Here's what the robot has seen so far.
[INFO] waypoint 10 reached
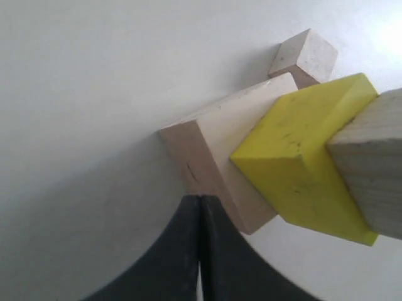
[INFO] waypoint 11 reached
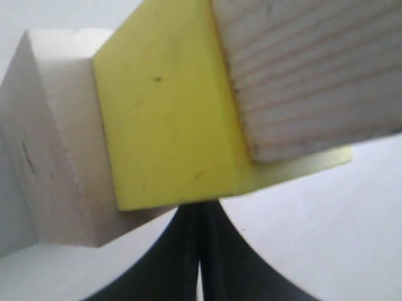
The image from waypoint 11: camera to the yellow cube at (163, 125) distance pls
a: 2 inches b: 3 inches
b
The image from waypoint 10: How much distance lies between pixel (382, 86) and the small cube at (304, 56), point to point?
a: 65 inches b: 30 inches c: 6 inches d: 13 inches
c
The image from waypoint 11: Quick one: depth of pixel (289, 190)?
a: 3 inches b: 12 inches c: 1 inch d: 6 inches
b
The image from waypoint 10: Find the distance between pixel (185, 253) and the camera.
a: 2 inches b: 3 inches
b
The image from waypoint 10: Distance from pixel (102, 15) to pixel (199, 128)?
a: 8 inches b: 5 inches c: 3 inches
b
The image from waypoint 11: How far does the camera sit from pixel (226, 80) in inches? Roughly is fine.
3 inches.
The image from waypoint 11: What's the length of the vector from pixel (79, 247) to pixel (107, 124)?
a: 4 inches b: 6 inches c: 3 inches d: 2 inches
a
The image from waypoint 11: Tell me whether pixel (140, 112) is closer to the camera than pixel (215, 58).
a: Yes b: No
b
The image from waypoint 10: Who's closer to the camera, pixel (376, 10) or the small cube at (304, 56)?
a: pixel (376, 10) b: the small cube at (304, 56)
b
